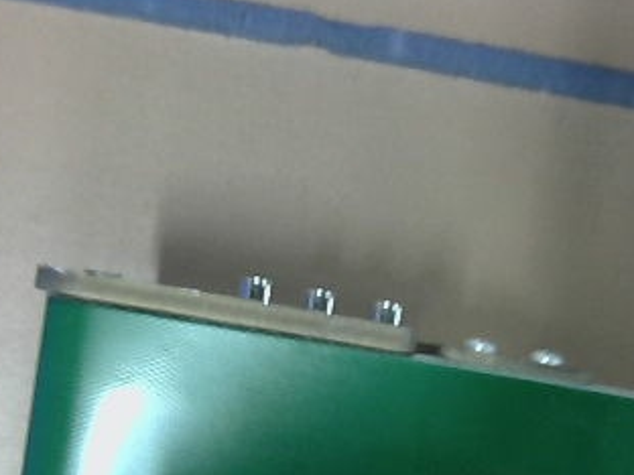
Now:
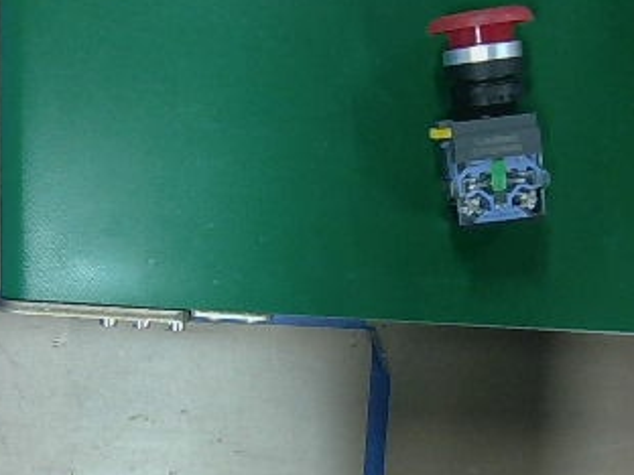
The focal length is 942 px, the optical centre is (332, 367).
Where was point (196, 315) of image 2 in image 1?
out of view
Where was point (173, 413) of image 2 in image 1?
out of view
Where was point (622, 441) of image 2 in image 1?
out of view
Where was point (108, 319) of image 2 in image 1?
out of view
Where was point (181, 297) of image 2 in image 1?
out of view
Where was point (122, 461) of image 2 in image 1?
out of view
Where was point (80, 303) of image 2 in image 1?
out of view
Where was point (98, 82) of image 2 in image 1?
out of view
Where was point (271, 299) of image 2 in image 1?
out of view
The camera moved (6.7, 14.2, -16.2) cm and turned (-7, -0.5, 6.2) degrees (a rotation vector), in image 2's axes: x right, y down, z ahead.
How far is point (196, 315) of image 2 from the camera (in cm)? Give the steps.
In image 1: out of view, so can't triangulate
Depth ≈ 39.0 cm
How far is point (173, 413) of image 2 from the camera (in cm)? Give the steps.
In image 1: out of view, so can't triangulate
Depth ≈ 46.8 cm
